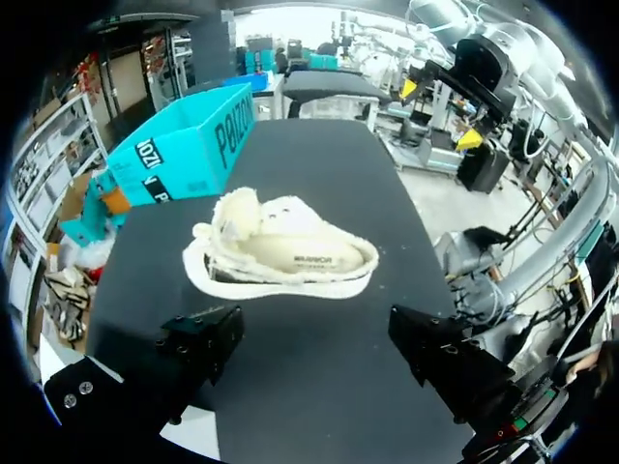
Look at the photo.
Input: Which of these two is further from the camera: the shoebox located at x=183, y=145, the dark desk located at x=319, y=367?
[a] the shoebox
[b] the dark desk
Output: [a] the shoebox
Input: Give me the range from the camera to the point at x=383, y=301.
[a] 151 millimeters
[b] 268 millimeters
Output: [b] 268 millimeters
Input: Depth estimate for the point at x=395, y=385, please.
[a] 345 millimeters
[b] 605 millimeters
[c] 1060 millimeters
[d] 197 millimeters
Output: [d] 197 millimeters
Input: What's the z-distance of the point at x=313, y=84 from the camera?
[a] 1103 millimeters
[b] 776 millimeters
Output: [a] 1103 millimeters
